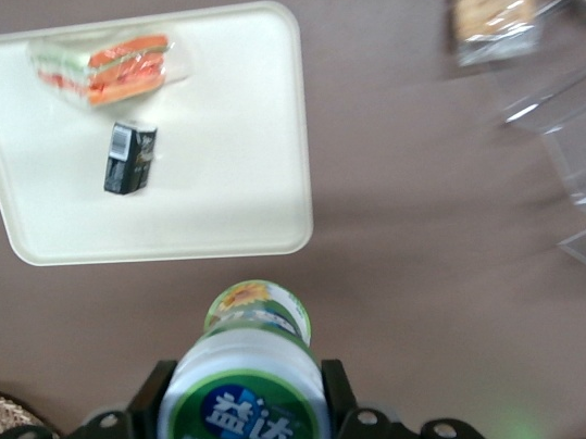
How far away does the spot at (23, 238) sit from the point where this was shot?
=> Roughly 51.7 cm from the viewpoint.
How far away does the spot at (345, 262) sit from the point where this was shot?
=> Roughly 49.7 cm from the viewpoint.
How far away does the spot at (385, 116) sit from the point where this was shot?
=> Roughly 45.0 cm from the viewpoint.
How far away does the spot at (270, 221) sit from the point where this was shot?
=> Roughly 48.6 cm from the viewpoint.
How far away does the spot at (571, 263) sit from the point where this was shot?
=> Roughly 47.8 cm from the viewpoint.
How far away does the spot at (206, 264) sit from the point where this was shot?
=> Roughly 51.0 cm from the viewpoint.
